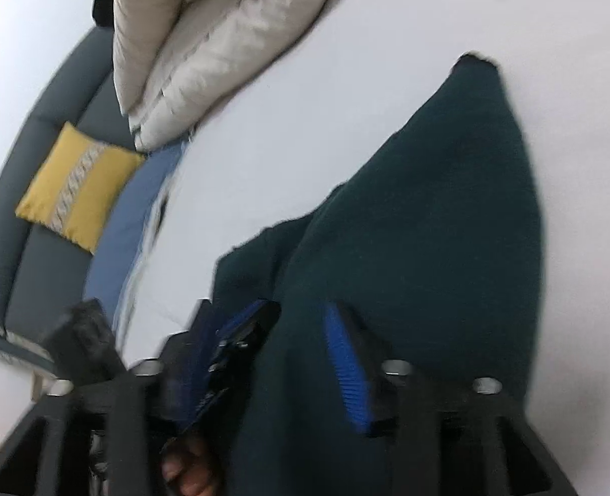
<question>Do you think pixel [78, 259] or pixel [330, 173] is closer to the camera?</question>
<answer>Pixel [330, 173]</answer>
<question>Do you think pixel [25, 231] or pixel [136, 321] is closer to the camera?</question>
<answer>Pixel [136, 321]</answer>
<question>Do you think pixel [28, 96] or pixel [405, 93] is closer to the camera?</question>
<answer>Pixel [405, 93]</answer>
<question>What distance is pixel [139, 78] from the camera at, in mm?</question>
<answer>622mm</answer>
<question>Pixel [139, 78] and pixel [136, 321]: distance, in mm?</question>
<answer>590mm</answer>
